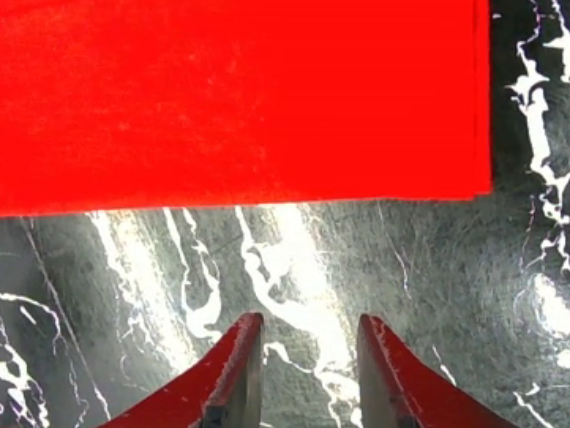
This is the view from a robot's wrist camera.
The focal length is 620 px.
Tell me if the surface at (x=419, y=153) is nearer to the camera than 500 mm. Yes or no? Answer: Yes.
Please report the distance between the lens and the surface at (x=45, y=146). No need to be exact. Reply in plain English. Answer: The surface at (x=45, y=146) lies at roughly 282 mm from the camera.
the depth at the surface at (x=471, y=101)? No need to be exact. Reply in plain English. Answer: From the viewpoint of this photo, the surface at (x=471, y=101) is 218 mm away.
